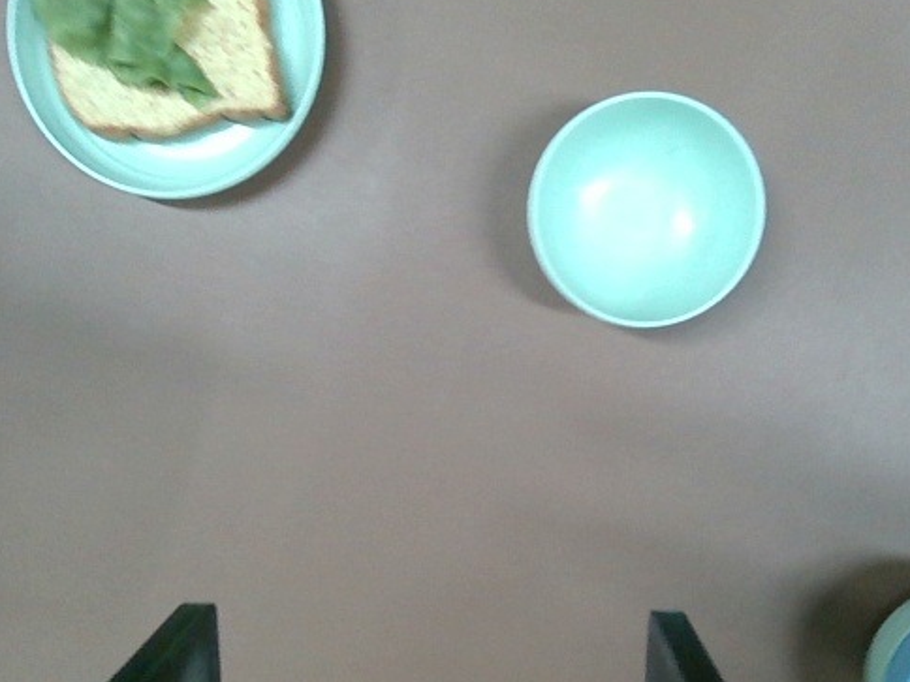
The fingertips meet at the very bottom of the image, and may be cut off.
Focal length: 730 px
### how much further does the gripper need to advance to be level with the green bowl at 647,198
Around 0.317 meters

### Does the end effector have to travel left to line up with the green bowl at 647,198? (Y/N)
N

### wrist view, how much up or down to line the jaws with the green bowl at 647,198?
0.148 meters up

